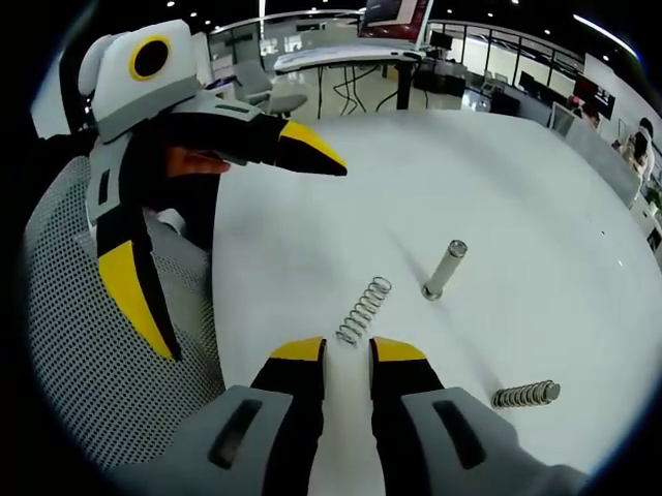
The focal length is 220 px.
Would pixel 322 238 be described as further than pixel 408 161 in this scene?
No

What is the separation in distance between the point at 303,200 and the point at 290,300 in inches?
4.52

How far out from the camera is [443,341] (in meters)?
0.133

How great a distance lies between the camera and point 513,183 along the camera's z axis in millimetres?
252

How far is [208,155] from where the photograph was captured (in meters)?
0.156

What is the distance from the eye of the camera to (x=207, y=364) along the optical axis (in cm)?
12.9

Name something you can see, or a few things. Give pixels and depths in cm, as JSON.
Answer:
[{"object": "loose spring", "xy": [363, 308], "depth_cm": 15.5}, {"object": "bare metal pin", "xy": [446, 269], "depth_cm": 12.5}]

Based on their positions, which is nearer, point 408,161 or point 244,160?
point 244,160

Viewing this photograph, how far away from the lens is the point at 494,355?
11.8 centimetres

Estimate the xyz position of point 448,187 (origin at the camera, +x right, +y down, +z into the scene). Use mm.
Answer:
(134, -70, 240)

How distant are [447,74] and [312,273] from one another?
479.5 centimetres

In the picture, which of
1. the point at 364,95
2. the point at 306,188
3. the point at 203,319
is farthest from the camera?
the point at 364,95

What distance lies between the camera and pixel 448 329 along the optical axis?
5.43 inches

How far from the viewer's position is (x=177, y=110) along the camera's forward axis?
9.3cm

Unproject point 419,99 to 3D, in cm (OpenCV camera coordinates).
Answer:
(128.9, -233.1, 279.9)

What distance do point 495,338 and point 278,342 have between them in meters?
0.165

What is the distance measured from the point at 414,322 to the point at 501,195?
0.728ft

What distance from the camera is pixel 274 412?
0.159ft
